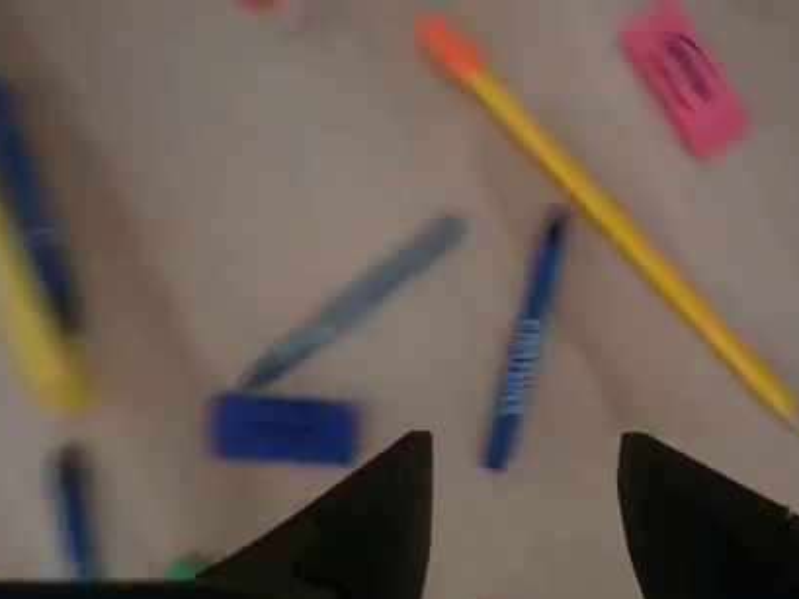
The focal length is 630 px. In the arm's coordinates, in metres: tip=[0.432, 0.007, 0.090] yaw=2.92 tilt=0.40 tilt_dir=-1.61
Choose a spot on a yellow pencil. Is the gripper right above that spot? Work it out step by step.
Yellow pencil: at (604, 215)
Going straight down, the gripper lands at: (535, 428)
Error right in the picture ≈ 0.022 m
Error up in the picture ≈ 0.069 m
Picture right, in the arm's axes = (cos(yaw), sin(yaw)) = (cos(2.92), sin(2.92)) = (-0.976, 0.220)
Picture up, in the arm's axes = (-sin(yaw), cos(yaw)) = (-0.220, -0.976)
Move = error right × picture right + error up × picture up = 0.022 × (-0.976, 0.220) + 0.069 × (-0.220, -0.976) = (-0.037, -0.063) m
Goal = tip + move = (0.432, 0.007) + (-0.037, -0.063) = (0.395, -0.056) m
Distance to move = √((-0.037)² + (-0.063)²) = 0.073 m
Lined up (within 0.02 m)? 0.073 ≥ 0.02, so no
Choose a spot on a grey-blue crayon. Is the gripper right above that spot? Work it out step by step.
Grey-blue crayon: at (348, 305)
Going straight down, the gripper lands at: (535, 428)
Error right in the picture ≈ -0.060 m
Error up in the picture ≈ 0.041 m
Picture right, in the arm's axes = (cos(yaw), sin(yaw)) = (cos(2.92), sin(2.92)) = (-0.976, 0.220)
Picture up, in the arm's axes = (-sin(yaw), cos(yaw)) = (-0.220, -0.976)
Move = error right × picture right + error up × picture up = -0.060 × (-0.976, 0.220) + 0.041 × (-0.220, -0.976) = (0.050, -0.053) m
Goal = tip + move = (0.432, 0.007) + (0.050, -0.053) = (0.482, -0.046) m
Distance to move = √(0.050² + (-0.053)²) = 0.073 m
Lined up (within 0.02 m)? 0.073 ≥ 0.02, so no
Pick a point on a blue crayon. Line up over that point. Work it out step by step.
Blue crayon: at (522, 367)
Going straight down, the gripper lands at: (535, 428)
Error right in the picture ≈ -0.004 m
Error up in the picture ≈ 0.020 m
Picture right, in the arm's axes = (cos(yaw), sin(yaw)) = (cos(2.92), sin(2.92)) = (-0.976, 0.220)
Picture up, in the arm's axes = (-sin(yaw), cos(yaw)) = (-0.220, -0.976)
Move = error right × picture right + error up × picture up = -0.004 × (-0.976, 0.220) + 0.020 × (-0.220, -0.976) = (0.000, -0.020) m
Goal = tip + move = (0.432, 0.007) + (0.000, -0.020) = (0.432, -0.013) m
Distance to move = √(0.000² + (-0.020)²) = 0.02000 m
Lined up already (within 0.02 m)? 0.02000 ≥ 0.02, so no
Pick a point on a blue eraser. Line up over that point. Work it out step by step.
Blue eraser: at (284, 430)
Going straight down, the gripper lands at: (535, 428)
Error right in the picture ≈ -0.081 m
Error up in the picture ≈ 0.000 m
Picture right, in the arm's axes = (cos(yaw), sin(yaw)) = (cos(2.92), sin(2.92)) = (-0.976, 0.220)
Picture up, in the arm's axes = (-sin(yaw), cos(yaw)) = (-0.220, -0.976)
Move = error right × picture right + error up × picture up = -0.081 × (-0.976, 0.220) + 0.000 × (-0.220, -0.976) = (0.079, -0.018) m
Goal = tip + move = (0.432, 0.007) + (0.079, -0.018) = (0.511, -0.011) m
Distance to move = √(0.079² + (-0.018)²) = 0.081 m
Lined up already (within 0.02 m)? 0.081 ≥ 0.02, so no
